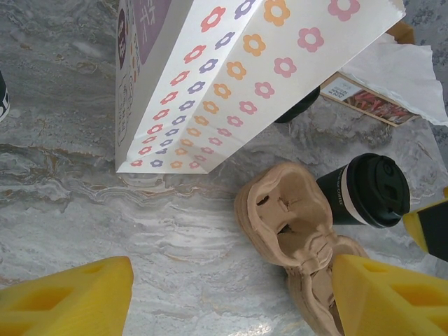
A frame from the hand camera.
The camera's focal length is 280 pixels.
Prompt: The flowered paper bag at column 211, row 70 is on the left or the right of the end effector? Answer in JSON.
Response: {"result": "left"}

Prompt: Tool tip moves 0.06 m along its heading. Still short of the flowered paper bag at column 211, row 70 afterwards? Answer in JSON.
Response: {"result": true}

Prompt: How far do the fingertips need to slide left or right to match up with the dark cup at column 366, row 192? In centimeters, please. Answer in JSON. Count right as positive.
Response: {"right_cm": 14.9}

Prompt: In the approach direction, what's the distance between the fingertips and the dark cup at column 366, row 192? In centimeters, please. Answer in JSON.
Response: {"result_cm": 19.2}

